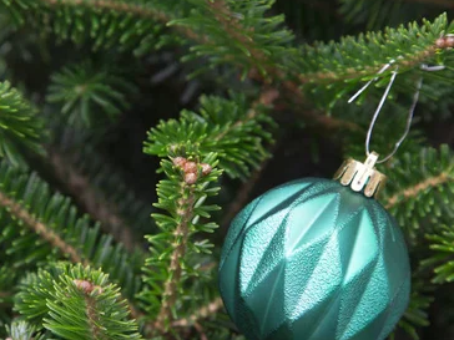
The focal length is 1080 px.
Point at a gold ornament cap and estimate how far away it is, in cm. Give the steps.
Location: (362, 176)
Edge pixels: (338, 170), (386, 182)
Span in pixels = √((386 − 338)² + (182 − 170)²) = 49 px
Real span ≈ 1.5 cm
Distance = focal length × real span / span in pixels = 1080 × 1.5 / 49 = 33.1 cm
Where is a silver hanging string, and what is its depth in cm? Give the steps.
Location: (384, 100)
Edge pixels: (367, 156), (420, 65)
Span in pixels = √((420 − 367)² + (156 − 65)²) = 105 px
Real span ≈ 3.6 cm
Distance = focal length × real span / span in pixels = 1080 × 3.6 / 105 = 37.0 cm
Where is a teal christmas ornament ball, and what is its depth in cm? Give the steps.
Location: (316, 273)
Edge pixels: (223, 250), (408, 298)
Span in pixels = √((408 − 223)² + (298 − 250)²) = 191 px
Real span ≈ 5.8 cm
Distance = focal length × real span / span in pixels = 1080 × 5.8 / 191 = 32.8 cm
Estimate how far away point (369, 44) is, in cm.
35.3
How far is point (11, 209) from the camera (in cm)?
37.2
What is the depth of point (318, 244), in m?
0.325
